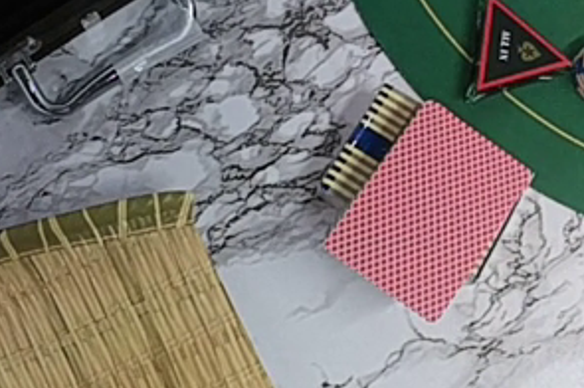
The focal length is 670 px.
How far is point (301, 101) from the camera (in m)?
0.355
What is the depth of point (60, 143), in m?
0.336
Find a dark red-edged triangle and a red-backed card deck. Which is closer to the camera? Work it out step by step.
Dark red-edged triangle: pixel (517, 56), depth ~ 36.1 cm
Red-backed card deck: pixel (416, 234), depth ~ 30.2 cm
Depths: 30.2 < 36.1
Answer: red-backed card deck
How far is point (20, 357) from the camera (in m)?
0.290
